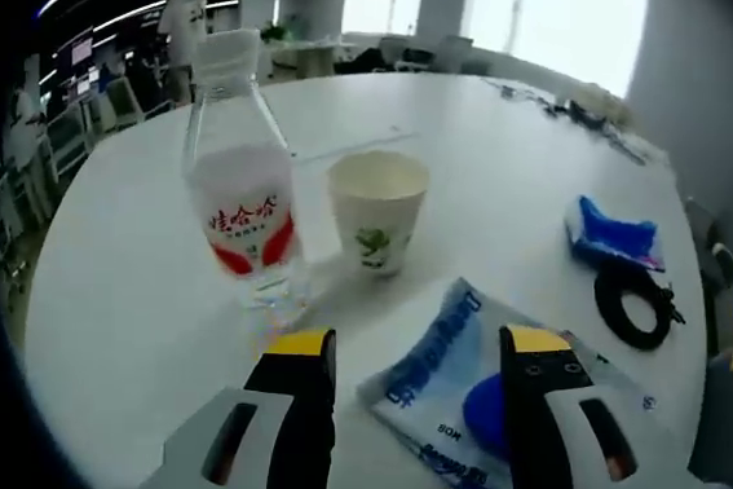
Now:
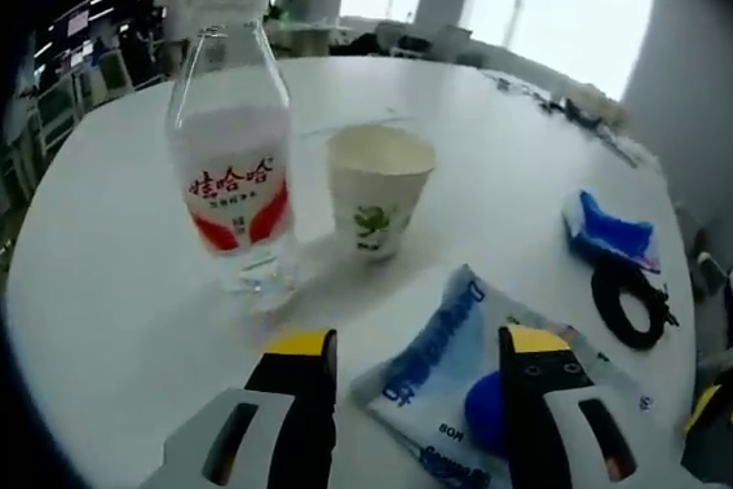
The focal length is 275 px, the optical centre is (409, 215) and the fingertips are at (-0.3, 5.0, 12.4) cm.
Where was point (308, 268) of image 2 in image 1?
[318, 285]
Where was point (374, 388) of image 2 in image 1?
[378, 392]
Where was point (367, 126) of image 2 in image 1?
[366, 152]
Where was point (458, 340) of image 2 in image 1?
[456, 348]
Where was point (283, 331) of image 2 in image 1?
[286, 335]
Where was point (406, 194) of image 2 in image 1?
[403, 216]
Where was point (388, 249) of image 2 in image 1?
[391, 265]
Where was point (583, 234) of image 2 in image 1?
[584, 240]
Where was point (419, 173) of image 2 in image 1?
[413, 196]
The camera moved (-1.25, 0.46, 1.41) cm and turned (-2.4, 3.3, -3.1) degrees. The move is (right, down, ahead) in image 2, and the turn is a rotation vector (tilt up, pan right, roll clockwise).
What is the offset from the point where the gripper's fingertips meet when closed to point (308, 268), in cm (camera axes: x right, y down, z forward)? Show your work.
Match in image 1: (318, 285)
Lens distortion: small
With the camera's turn undone = (318, 285) rotated by (2.4, -3.3, 3.1) degrees = (298, 269)
Parallax in x = 298 - 308 = -10 px
Pixels from centre = 298 - 409 = -111 px
Depth = (focal length · move right - pixels from centre · move ahead) / parallax = (275 · (-1.25) - (-111) · 1.41) / (-10) = (-343.75 - (-156.51)) / (-10) = -187.24 / (-10) = 18.7 cm
Right of the camera ≈ -7.3 cm
Down from the camera ≈ 3.9 cm
From the fingertips = (right, down, depth) - fingertips = (-7.3, 3.9, 18.7) - (-0.3, 5.0, 12.4) = (-7.0, -1.1, 6.3) cm
Between the fingers? no
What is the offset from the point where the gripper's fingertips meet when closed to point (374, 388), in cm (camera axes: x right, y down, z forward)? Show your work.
Match in image 1: (378, 392)
Lens distortion: too large to triangulate
Depth ≈ 11.6 cm
Right of the camera ≈ -1.7 cm
Down from the camera ≈ 8.6 cm
From the fingertips = (right, down, depth) - fingertips = (-1.7, 8.6, 11.6) - (-0.3, 5.0, 12.4) = (-1.4, 3.6, -0.8) cm
Between the fingers? no
